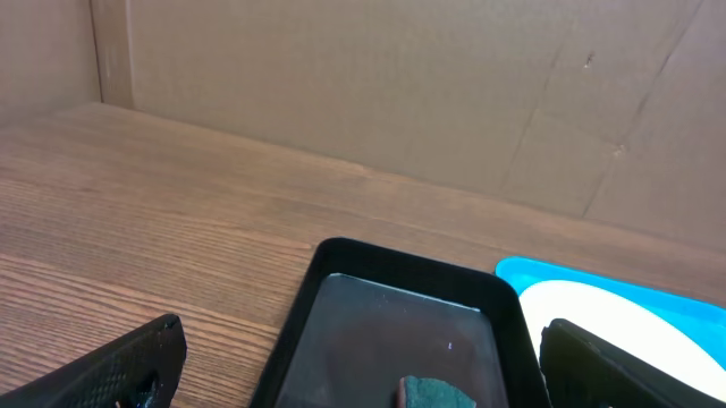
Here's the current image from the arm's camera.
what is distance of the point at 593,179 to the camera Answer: 0.588 metres
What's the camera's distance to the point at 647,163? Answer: 0.566 metres
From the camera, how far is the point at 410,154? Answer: 0.615 metres
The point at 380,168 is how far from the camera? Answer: 0.633 metres
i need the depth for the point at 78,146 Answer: 0.500 metres
